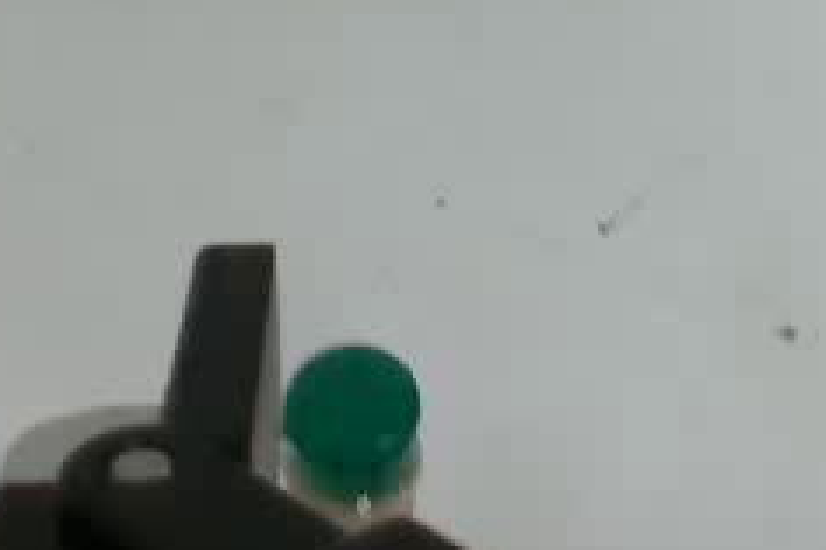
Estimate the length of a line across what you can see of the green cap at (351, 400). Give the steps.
Actual size ≈ 3.8 cm
Edges: (351, 348), (351, 495)
Size in pixels = 495 − 348 = 147 px
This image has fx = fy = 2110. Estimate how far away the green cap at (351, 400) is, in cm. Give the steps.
Depth = focal length × actual size ÷ size in pixels = 2110 × 3.8 ÷ 147 = 54.5 cm
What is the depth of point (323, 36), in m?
0.774
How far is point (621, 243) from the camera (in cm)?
71.3
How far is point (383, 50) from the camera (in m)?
0.771
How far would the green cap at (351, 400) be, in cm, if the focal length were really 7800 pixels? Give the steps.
Depth = focal length × actual size ÷ size in pixels = 7800 × 3.8 ÷ 147 = 201.6 cm
